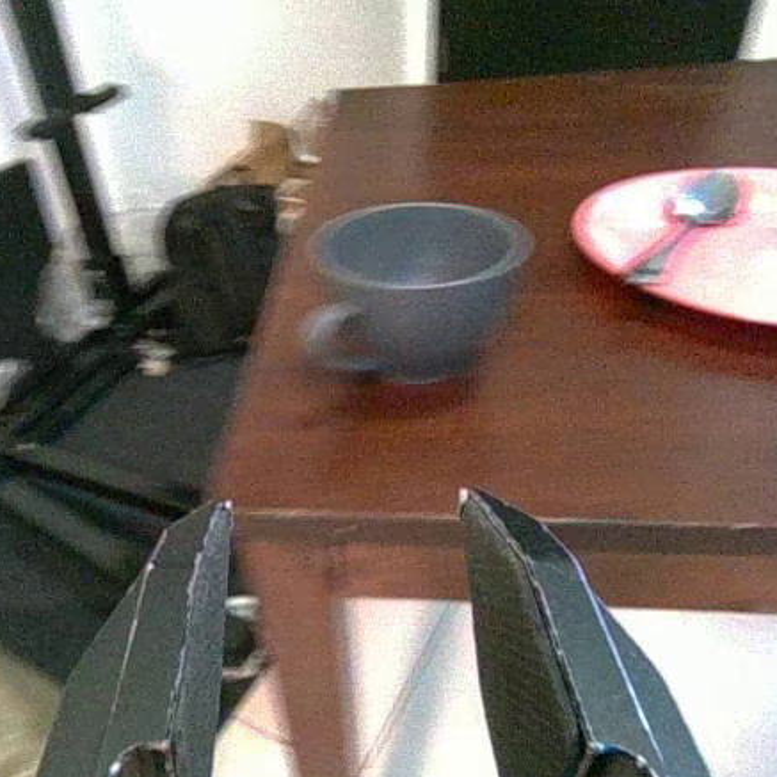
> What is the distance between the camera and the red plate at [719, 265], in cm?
43.0 cm
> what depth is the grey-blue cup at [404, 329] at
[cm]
34.0 cm
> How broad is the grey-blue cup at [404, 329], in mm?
85 mm
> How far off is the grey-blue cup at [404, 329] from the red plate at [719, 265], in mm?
228 mm
